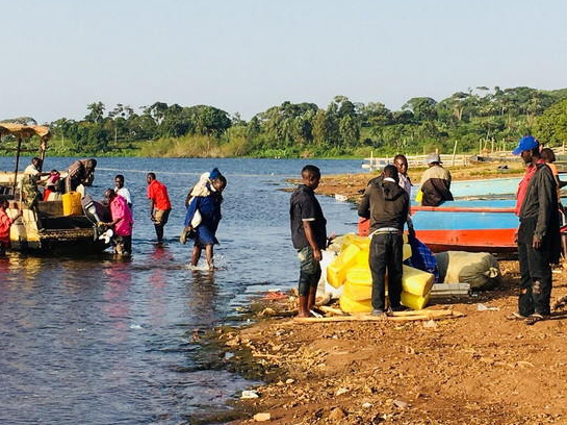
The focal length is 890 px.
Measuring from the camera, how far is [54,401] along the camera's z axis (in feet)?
28.7

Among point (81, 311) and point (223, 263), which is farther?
point (223, 263)

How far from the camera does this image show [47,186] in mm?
21963

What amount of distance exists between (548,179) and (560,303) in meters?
2.19

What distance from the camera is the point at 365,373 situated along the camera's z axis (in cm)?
845

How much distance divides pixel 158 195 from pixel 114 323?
9430 mm

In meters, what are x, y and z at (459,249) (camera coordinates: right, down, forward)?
(3.23, 0.67, 16.52)

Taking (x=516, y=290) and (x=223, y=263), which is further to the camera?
(x=223, y=263)

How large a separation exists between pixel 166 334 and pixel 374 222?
11.2 ft

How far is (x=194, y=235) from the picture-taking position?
1776 centimetres

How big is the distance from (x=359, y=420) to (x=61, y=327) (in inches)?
263

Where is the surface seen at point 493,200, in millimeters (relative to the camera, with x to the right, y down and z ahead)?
(4036, -234, 17179)

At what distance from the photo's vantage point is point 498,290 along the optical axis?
12.6 m

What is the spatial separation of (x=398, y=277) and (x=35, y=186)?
14.6 metres

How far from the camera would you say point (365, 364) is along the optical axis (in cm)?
879

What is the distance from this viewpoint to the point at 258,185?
2612 inches

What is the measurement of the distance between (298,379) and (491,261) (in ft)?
16.0

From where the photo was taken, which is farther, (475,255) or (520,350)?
(475,255)

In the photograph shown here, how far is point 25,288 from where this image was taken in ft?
54.0

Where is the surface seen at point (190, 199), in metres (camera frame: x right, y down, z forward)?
(-1.72, -0.25, 16.61)

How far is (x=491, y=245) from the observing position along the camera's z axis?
16062mm

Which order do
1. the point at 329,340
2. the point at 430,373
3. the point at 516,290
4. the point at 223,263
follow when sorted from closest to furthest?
the point at 430,373 < the point at 329,340 < the point at 516,290 < the point at 223,263

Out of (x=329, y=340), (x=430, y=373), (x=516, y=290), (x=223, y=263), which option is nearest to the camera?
(x=430, y=373)
